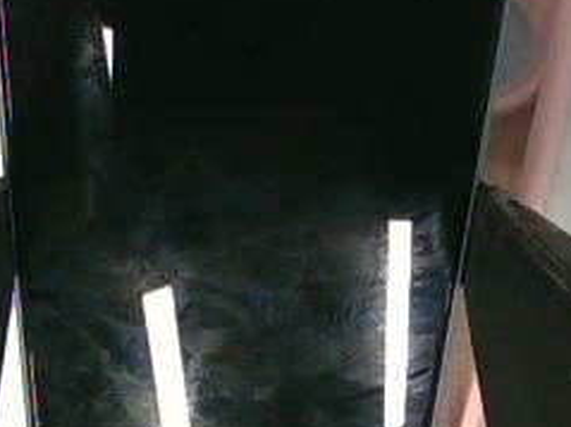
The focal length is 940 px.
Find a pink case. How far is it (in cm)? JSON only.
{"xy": [531, 110], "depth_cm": 15.2}
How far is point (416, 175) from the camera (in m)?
0.136
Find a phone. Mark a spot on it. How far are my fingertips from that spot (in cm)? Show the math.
Where the fingertips would meet: at (244, 209), depth ≈ 14.9 cm
Phone: at (249, 32), depth ≈ 12.8 cm
Ahead = object depth - fingertip depth = 12.8 - 14.9 = -2.1 cm
Right of the fingertips ≈ 0.1 cm
Down from the fingertips ≈ -2.7 cm
Total distance = sqrt(ahead^2 + right^2 + down^2) = sqrt((-2.1)^2 + 0.1^2 + (-2.7)^2) = 3.4 cm
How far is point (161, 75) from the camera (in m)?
0.131
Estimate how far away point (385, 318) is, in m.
0.145
